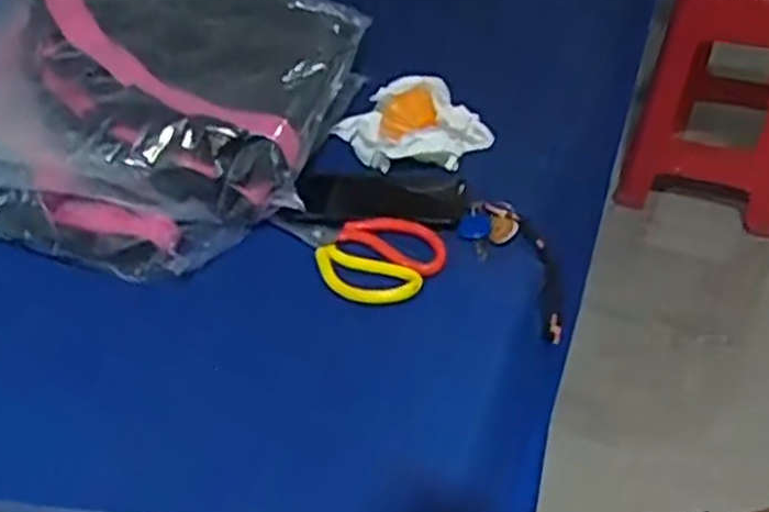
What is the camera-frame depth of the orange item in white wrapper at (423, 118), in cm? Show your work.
Edge pixels: (331, 134), (493, 134)
True size across the line of sight ≈ 16.9 cm
Apparent size = 493 − 331 = 162 px
Focal length ≈ 810 px
Depth = focal length × true size ÷ apparent size = 810 × 16.9 ÷ 162 = 84.5 cm
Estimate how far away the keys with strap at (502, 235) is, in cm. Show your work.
Edge pixels: (467, 212), (563, 331)
True size across the line of sight ≈ 14.4 cm
Apparent size = √((563 − 467)² + (331 − 212)²) = 153 px
Depth = focal length × true size ÷ apparent size = 810 × 14.4 ÷ 153 = 76.2 cm
